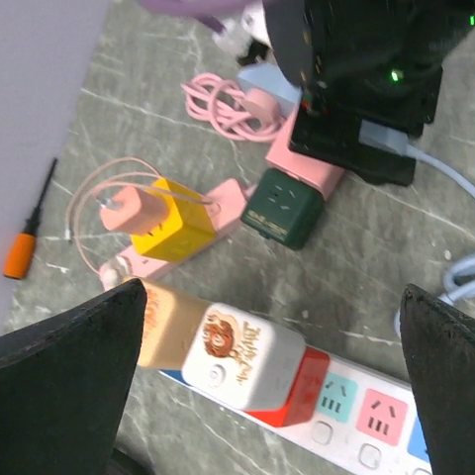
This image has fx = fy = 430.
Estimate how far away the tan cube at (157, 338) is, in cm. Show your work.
True span ≈ 5.8 cm
Edges: (147, 368), (176, 290)
Span in the image = √((176 − 147)² + (368 − 290)²) = 83 px
Depth = focal length × true span / span in the image = 430 × 5.8 / 83 = 30.0 cm
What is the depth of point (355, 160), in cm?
32.0
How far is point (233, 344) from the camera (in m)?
0.273
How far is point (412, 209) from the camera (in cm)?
39.9
